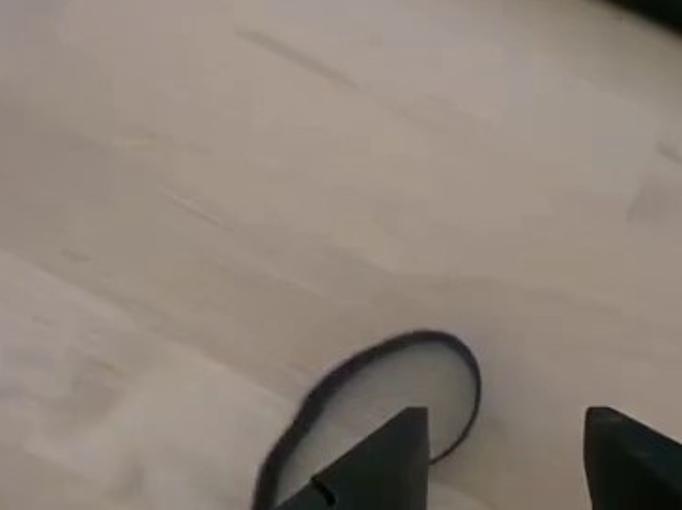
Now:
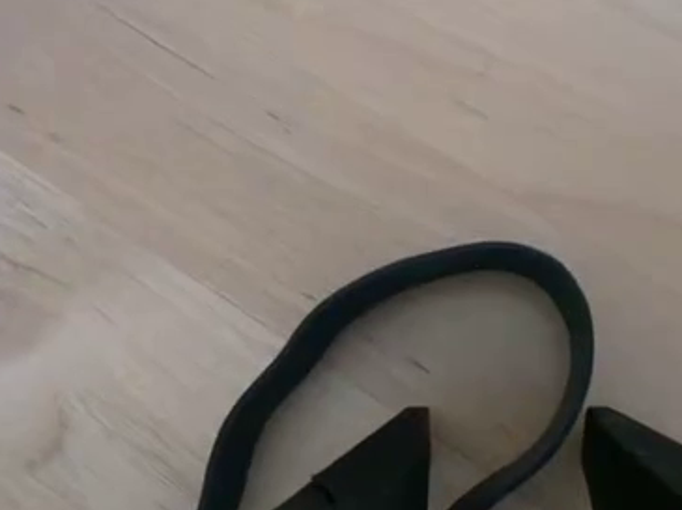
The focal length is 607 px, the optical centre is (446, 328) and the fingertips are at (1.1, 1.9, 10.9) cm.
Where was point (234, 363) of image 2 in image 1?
[257, 420]
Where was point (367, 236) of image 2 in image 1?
[342, 327]
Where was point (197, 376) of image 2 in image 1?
[232, 430]
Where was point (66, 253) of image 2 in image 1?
[126, 352]
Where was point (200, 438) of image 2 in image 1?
[245, 475]
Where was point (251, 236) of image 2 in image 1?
[259, 331]
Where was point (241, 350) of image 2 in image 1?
[262, 412]
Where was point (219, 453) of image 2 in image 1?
[257, 483]
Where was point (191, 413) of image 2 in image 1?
[235, 458]
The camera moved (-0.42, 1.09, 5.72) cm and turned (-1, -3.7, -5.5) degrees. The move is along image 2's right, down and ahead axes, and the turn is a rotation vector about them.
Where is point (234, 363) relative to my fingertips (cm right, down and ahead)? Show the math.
Match in image 1: (257, 420)
Lens distortion: small
Without the rotation = (257, 420) rotated by (1, 3.7, 5.5) degrees = (292, 391)
Disparity in x = 292 - 234 = 58 px
Pixels from centre = 292 - 446 = -154 px
Depth = (focal length * move right - pixels from centre * move ahead) / disparity = (607 * (-0.42) - (-154) * 5.72) / 58 = (-254.94 - (-880.88)) / 58 = 625.94 / 58 = 10.8 cm
Right of the camera = (x - centre x) * depth / focal length = (234 - 446) * 10.8 / 607 = -3.8 cm
Down from the camera = (y - centre y) * depth / focal length = (363 - 328) * 10.8 / 607 = 0.6 cm
Offset = (right, down, depth) - fingertips = (-3.8, 0.6, 10.8) - (1.1, 1.9, 10.9) = (-4.9, -1.3, -0.1) cm
Would closing now pinch that exact spot? maybe
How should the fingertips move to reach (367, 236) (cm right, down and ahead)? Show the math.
Match in image 1: (342, 327)
Lens distortion: small
Without the rotation = (342, 327) rotated by (1, 3.7, 5.5) degrees = (383, 308)
Disparity in y = 308 - 236 = 72 px
Pixels from centre = 308 - 328 = -20 px
Depth = (focal length * move down - pixels from centre * move ahead) / disparity = (607 * 1.09 - (-20) * 5.72) / 72 = (661.63 - (-114.4)) / 72 = 776.03 / 72 = 10.8 cm
Right of the camera = (x - centre x) * depth / focal length = (367 - 446) * 10.8 / 607 = -1.4 cm
Down from the camera = (y - centre y) * depth / focal length = (236 - 328) * 10.8 / 607 = -1.6 cm
Offset = (right, down, depth) - fingertips = (-1.4, -1.6, 10.8) - (1.1, 1.9, 10.9) = (-2.5, -3.5, -0.1) cm
Would closing now pinch that exact spot? no
